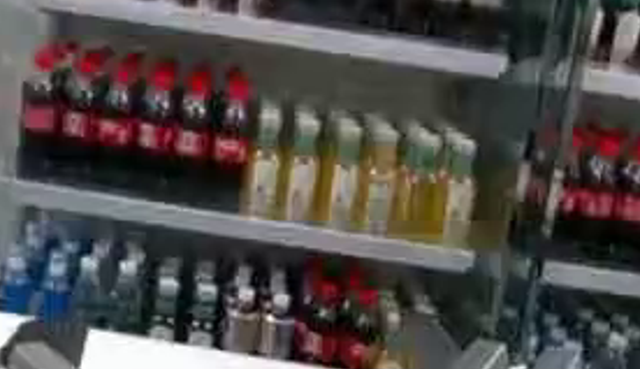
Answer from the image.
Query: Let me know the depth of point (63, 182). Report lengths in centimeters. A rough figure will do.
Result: 135 centimeters
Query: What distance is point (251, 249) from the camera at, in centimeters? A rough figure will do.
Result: 162 centimeters
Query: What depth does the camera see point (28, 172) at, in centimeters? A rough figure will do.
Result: 136 centimeters
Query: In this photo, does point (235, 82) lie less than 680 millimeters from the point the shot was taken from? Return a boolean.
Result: False
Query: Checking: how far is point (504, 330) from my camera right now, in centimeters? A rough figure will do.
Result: 139 centimeters
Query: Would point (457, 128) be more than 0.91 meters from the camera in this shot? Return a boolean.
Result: True
